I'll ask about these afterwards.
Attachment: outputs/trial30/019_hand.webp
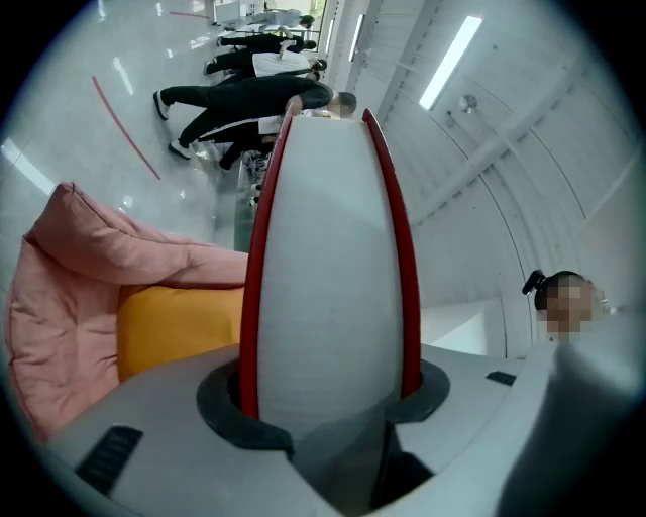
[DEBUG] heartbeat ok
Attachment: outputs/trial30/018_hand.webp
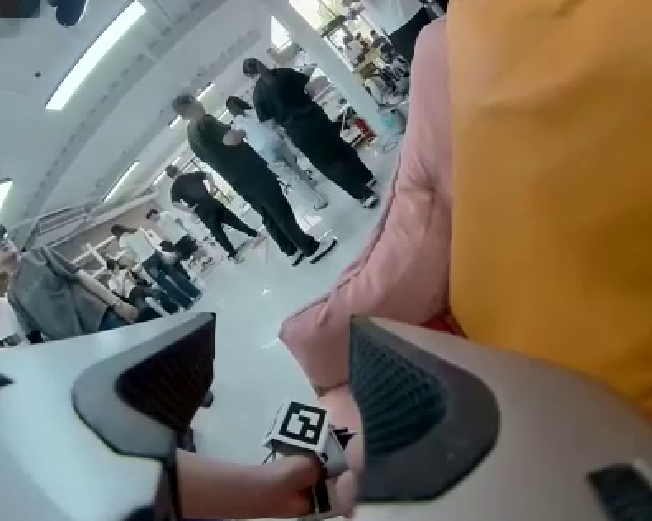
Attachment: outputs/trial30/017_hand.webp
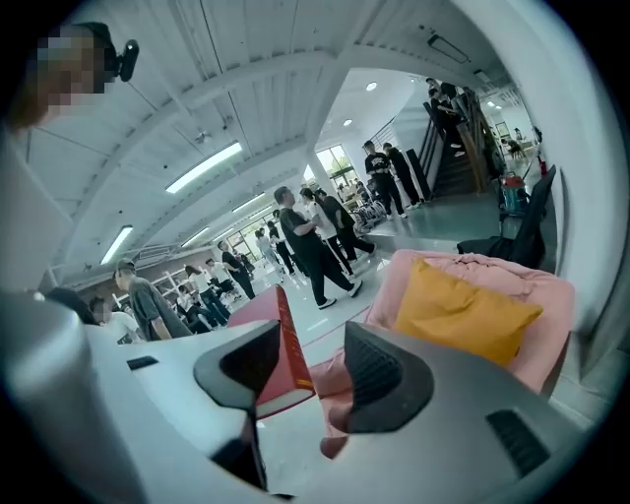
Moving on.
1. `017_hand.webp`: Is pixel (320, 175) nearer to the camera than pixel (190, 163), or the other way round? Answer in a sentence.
Pixel (190, 163) is closer.
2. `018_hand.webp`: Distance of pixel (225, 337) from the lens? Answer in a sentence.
It's roughly 208.8 centimeters from the lens.
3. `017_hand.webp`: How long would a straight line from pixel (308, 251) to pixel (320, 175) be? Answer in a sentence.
They're about 242.5 centimeters apart.
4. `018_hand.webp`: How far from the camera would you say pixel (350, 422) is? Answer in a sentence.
It's 44.2 centimeters away.
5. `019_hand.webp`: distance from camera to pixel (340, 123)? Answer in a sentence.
The camera is 9.0 centimeters from pixel (340, 123).
